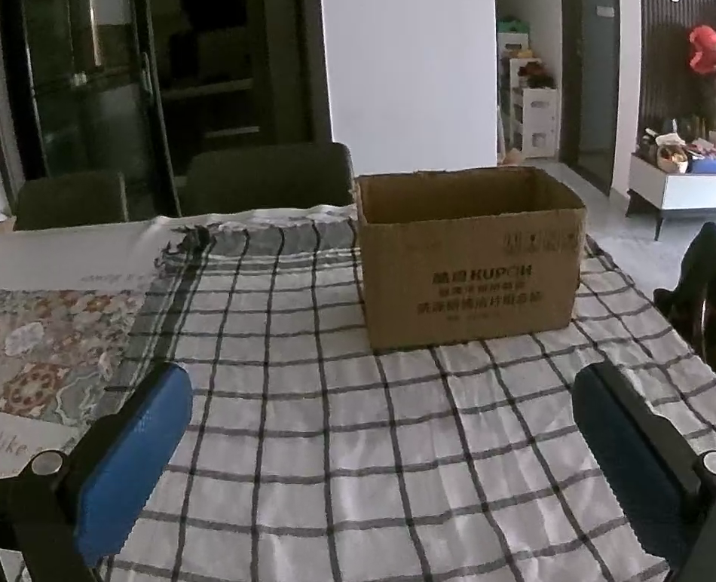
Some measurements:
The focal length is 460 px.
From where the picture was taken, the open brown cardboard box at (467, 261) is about 43.7 centimetres away.
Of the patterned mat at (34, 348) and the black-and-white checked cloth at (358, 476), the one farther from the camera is the patterned mat.
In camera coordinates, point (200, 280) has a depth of 66.3 centimetres.
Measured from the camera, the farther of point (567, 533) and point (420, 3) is point (420, 3).
